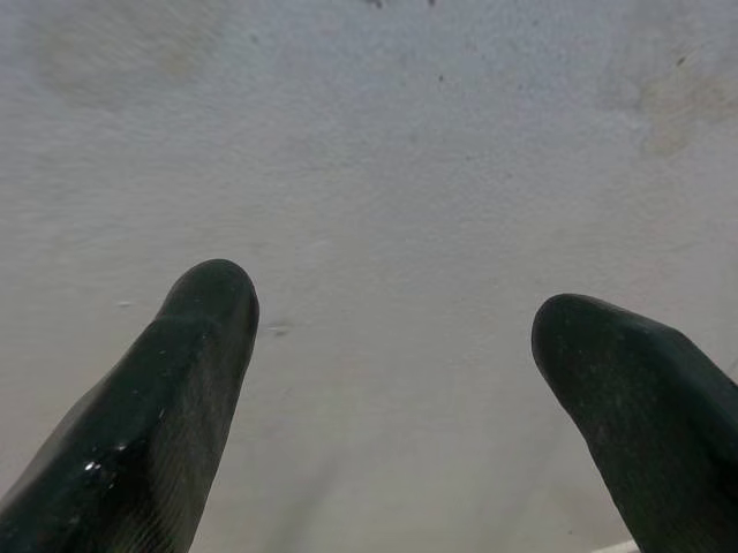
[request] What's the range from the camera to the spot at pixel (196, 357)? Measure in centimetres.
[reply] 6.6 cm
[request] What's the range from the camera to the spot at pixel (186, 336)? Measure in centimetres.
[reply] 6.9 cm
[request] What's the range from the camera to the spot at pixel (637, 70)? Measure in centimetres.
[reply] 22.1 cm
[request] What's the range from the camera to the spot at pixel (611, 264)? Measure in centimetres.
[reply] 29.4 cm
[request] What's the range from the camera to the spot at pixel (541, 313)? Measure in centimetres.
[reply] 10.3 cm
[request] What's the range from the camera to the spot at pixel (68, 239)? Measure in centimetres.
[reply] 19.8 cm
